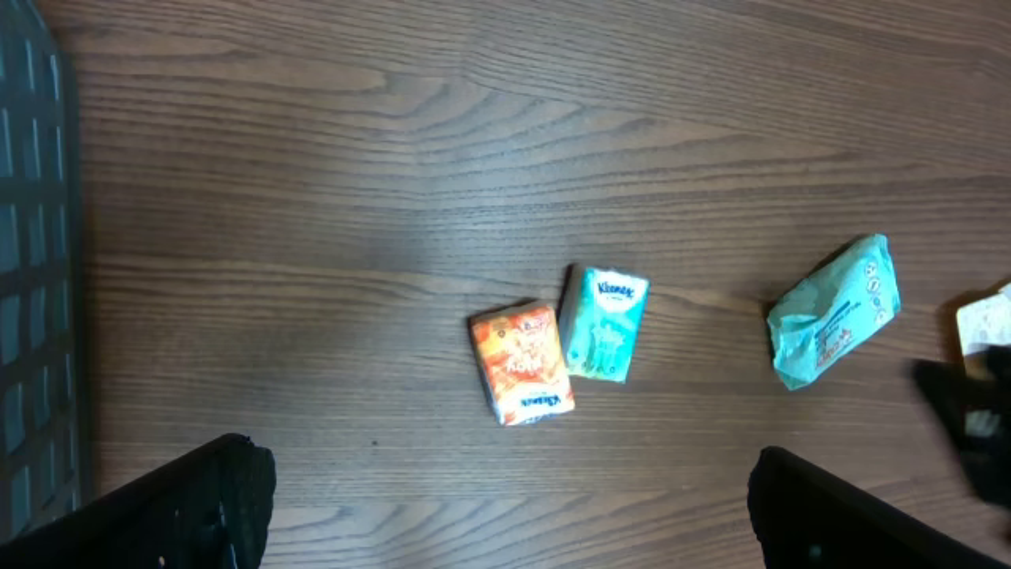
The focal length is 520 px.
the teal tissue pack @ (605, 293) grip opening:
52 mm
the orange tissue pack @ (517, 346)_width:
52 mm
